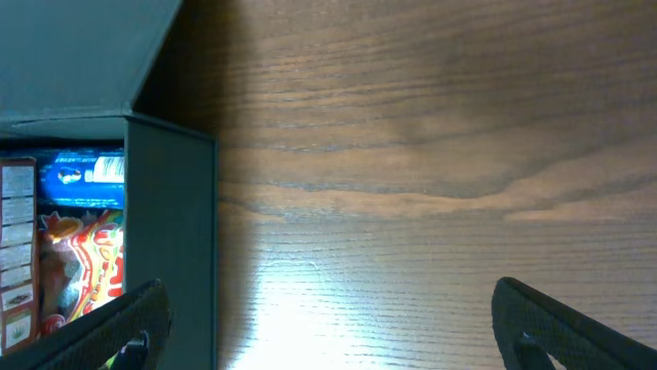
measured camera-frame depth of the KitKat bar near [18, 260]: 0.214 m
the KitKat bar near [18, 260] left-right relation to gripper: left
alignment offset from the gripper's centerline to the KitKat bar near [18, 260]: left 0.199 m and down 0.063 m
